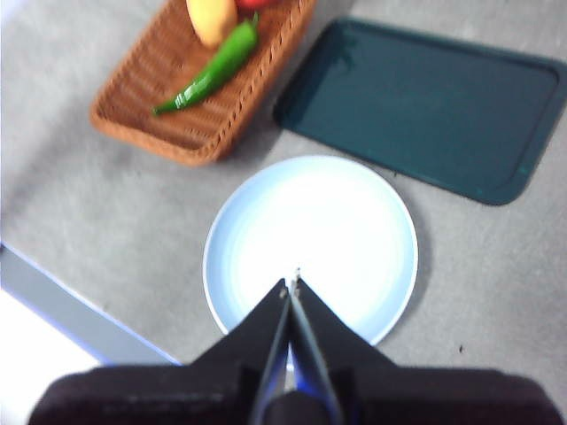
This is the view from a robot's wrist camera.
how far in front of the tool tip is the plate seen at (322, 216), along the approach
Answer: 250 mm
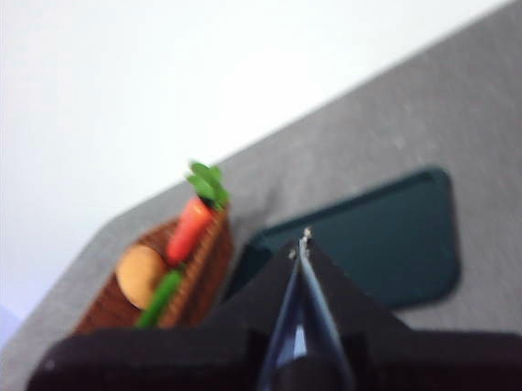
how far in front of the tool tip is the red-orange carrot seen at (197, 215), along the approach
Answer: 356 mm
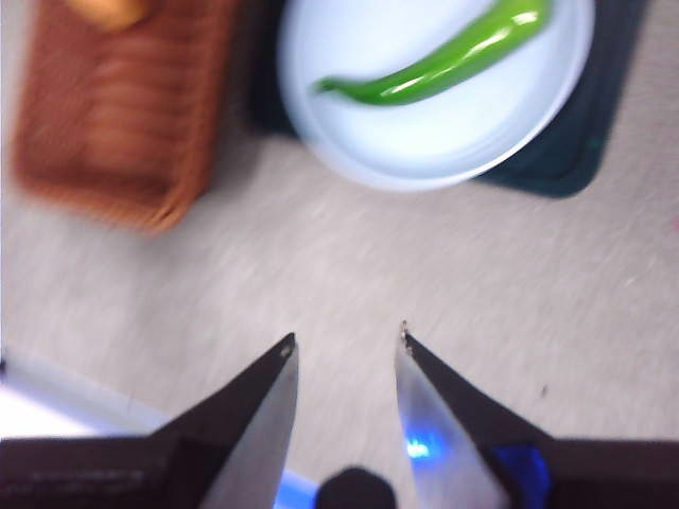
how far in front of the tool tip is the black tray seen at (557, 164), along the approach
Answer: 194 mm
